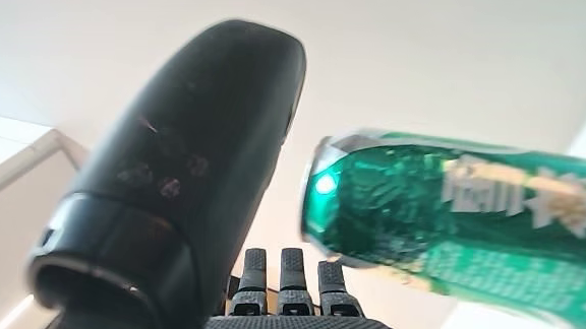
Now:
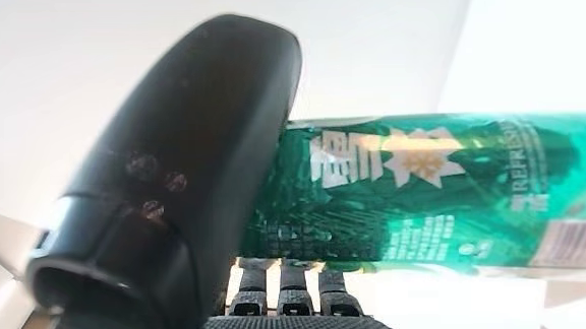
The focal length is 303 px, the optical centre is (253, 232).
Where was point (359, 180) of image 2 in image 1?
[493, 211]
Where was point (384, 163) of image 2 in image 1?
[524, 201]
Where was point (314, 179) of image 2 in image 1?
[443, 200]
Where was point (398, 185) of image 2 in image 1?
[535, 226]
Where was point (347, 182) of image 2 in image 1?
[479, 211]
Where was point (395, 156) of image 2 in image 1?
[539, 196]
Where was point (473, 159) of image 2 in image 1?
out of view
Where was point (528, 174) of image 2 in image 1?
out of view
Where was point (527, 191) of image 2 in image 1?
out of view
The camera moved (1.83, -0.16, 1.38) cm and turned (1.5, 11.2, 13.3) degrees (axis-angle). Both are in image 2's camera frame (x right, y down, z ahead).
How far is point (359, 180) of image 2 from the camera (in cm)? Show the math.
Same point in image 1: (493, 211)
Lens distortion: small
Without the rotation = (493, 211) rotated by (-1.5, -11.2, -13.3) degrees = (400, 179)
Disparity in x = 400 - 359 = 41 px
Pixels from centre = 400 - 253 = 147 px
Depth = (focal length * move right - pixels from centre * move ahead) / disparity = (303 * 1.83 - 147 * 1.38) / 41 = (554.49 - 202.86) / 41 = 351.63 / 41 = 8.6 cm
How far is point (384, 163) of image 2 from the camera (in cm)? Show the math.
Same point in image 1: (524, 201)
Lens distortion: small
Without the rotation = (524, 201) rotated by (-1.5, -11.2, -13.3) degrees = (421, 166)
Disparity in x = 421 - 384 = 37 px
Pixels from centre = 421 - 253 = 168 px
Depth = (focal length * move right - pixels from centre * move ahead) / disparity = (303 * 1.83 - 168 * 1.38) / 37 = (554.49 - 231.84) / 37 = 322.65 / 37 = 8.7 cm
